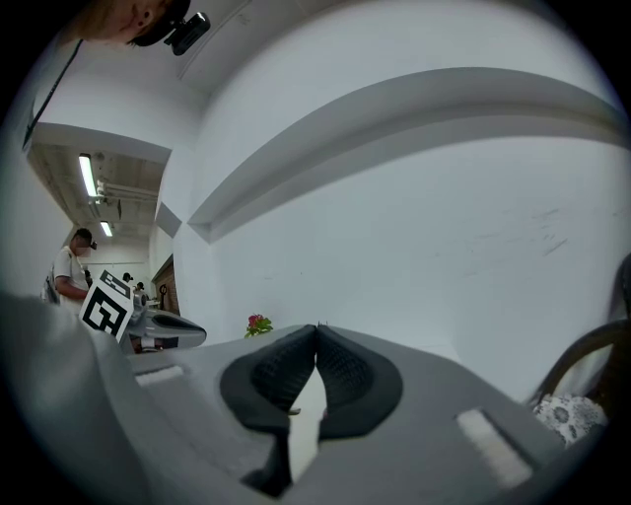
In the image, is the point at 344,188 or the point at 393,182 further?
the point at 344,188

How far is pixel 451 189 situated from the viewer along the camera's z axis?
31.6cm

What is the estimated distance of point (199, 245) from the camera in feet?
2.85

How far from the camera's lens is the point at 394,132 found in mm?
386

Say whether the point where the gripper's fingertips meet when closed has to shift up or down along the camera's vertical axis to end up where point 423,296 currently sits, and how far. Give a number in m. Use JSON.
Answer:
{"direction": "down", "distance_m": 0.073}

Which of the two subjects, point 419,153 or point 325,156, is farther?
point 325,156

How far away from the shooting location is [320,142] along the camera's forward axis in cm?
47.2

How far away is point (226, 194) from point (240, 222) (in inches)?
6.35

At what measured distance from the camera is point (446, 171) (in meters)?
0.32

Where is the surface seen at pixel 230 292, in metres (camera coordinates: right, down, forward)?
(-0.508, 0.243, 0.782)

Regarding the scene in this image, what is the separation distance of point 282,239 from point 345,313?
36.6 centimetres

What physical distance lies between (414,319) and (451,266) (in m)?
0.18

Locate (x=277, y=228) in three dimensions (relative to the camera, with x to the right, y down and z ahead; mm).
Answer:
(-166, -95, 607)

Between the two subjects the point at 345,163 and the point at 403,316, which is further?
the point at 345,163

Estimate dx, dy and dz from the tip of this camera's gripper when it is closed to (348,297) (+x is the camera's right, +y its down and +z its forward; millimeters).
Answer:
(106, 94, 348)

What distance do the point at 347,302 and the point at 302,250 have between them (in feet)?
0.80

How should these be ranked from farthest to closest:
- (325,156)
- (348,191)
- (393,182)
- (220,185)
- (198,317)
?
1. (198,317)
2. (220,185)
3. (325,156)
4. (348,191)
5. (393,182)

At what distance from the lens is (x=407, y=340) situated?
14.19 inches

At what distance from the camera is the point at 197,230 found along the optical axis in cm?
87.2

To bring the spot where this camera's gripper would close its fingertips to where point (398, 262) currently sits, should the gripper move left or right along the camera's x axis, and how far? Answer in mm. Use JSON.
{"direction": "right", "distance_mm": 237}

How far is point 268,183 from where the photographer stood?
63.8cm

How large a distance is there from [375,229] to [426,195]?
0.18m

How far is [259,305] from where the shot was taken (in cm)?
65.2

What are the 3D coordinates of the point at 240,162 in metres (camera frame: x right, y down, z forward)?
(-0.299, -0.345, 0.491)

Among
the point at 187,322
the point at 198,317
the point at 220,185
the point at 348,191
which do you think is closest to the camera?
the point at 187,322

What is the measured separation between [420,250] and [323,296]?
0.33 m

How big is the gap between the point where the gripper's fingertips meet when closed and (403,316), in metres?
0.39
